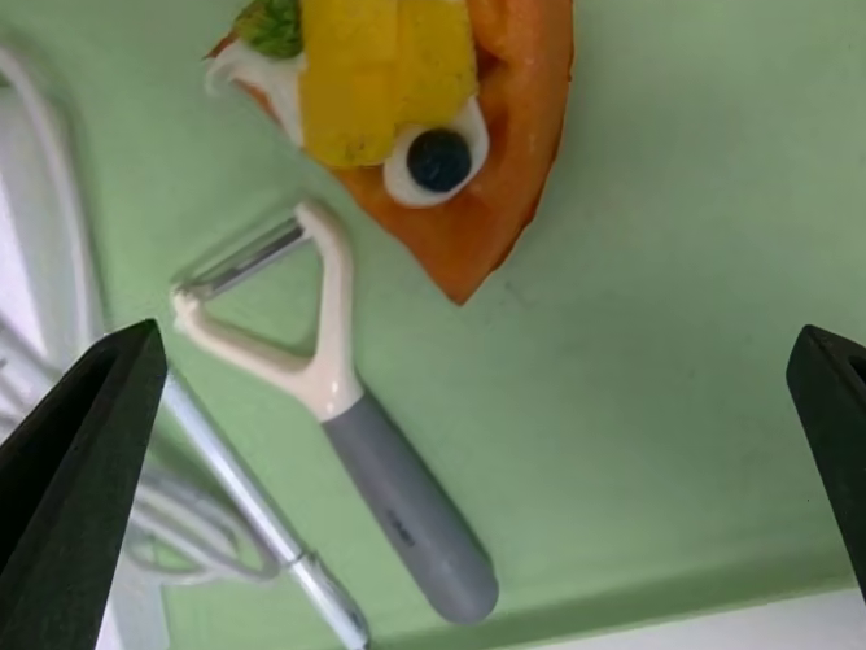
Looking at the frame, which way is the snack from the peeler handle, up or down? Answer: Up
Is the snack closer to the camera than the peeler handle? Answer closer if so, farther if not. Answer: Closer
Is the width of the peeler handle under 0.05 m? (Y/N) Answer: Y
